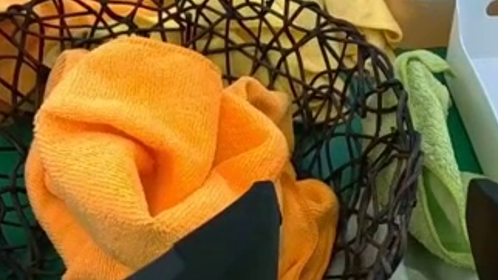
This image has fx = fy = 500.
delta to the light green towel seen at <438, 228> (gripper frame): 0.057 m to the right, 0.104 m down, 0.158 m forward
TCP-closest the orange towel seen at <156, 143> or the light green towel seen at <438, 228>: orange towel
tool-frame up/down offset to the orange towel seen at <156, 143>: 0.039 m down
